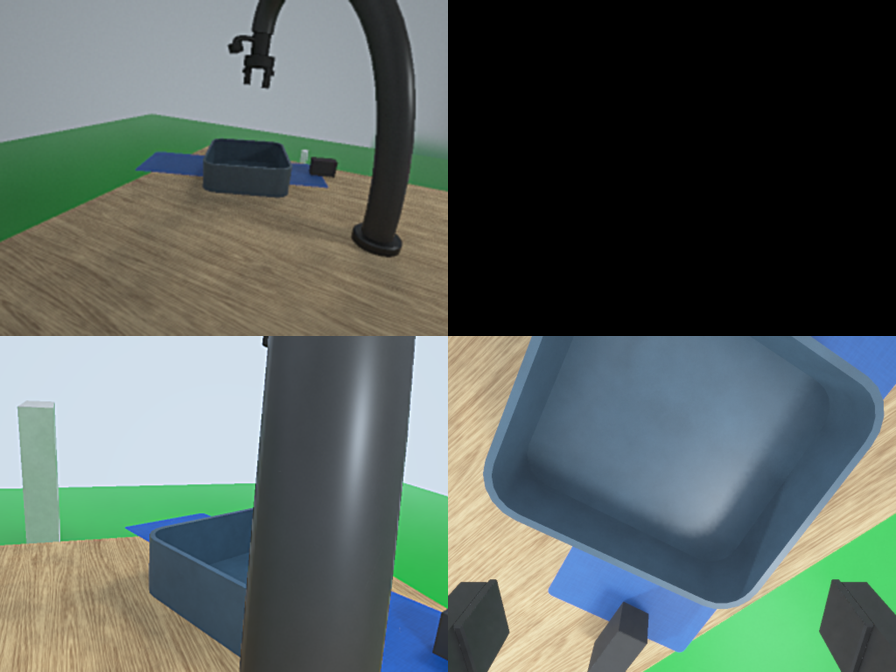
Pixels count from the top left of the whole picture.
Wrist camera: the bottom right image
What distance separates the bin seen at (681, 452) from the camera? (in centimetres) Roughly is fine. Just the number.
36
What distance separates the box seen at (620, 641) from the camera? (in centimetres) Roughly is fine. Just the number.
39
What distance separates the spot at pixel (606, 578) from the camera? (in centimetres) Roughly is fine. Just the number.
42
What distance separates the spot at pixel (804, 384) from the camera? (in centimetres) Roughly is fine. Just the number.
34
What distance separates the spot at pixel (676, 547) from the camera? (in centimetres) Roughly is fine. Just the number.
40
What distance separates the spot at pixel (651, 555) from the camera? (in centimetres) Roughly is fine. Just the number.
35
